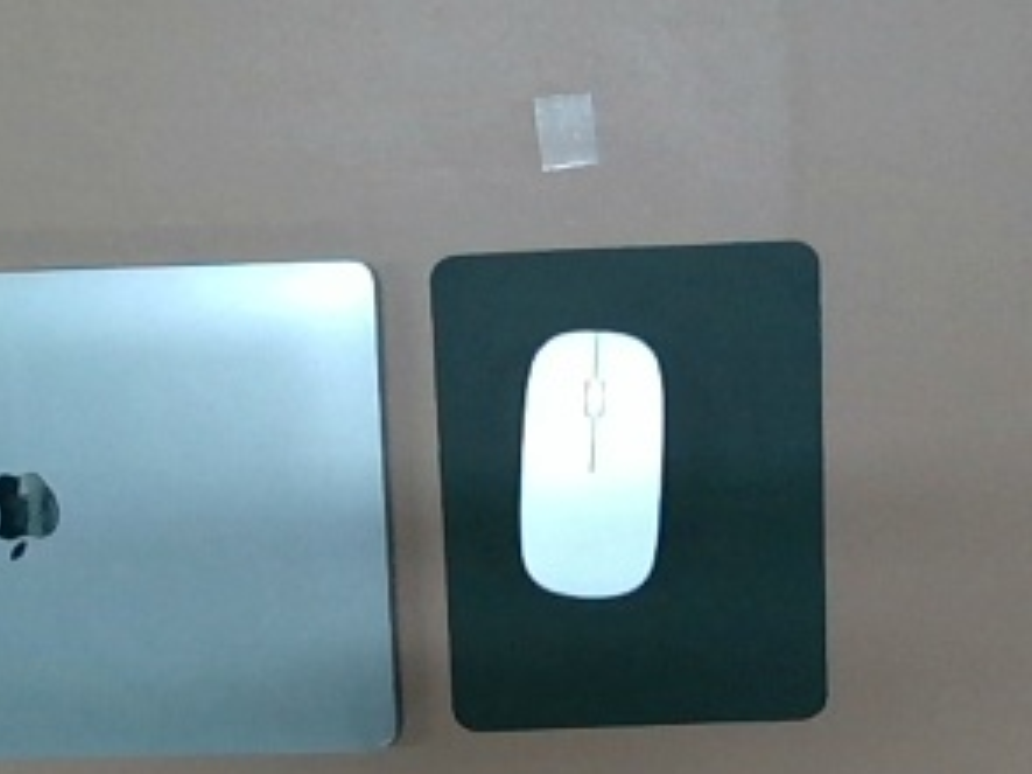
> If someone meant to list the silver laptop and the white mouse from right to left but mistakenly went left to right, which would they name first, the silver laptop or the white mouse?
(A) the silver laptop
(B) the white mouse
(A)
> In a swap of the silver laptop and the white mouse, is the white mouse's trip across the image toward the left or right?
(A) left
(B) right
(A)
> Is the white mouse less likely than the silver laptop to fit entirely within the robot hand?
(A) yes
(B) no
(B)
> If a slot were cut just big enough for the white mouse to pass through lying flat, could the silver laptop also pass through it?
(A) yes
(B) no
(B)
